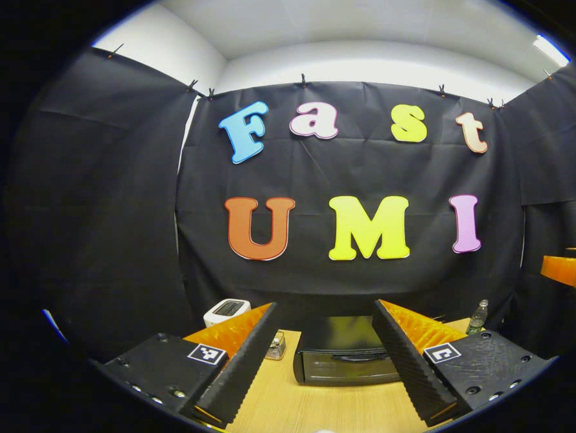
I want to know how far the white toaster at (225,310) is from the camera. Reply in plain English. 59.5 cm or so.
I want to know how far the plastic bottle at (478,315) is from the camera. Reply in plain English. 34.1 cm or so.
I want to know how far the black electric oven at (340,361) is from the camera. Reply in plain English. 31.6 cm or so.
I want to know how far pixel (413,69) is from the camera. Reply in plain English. 72.9 cm or so.
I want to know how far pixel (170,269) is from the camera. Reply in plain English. 76.6 cm or so.
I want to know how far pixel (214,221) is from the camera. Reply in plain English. 84.1 cm or so.
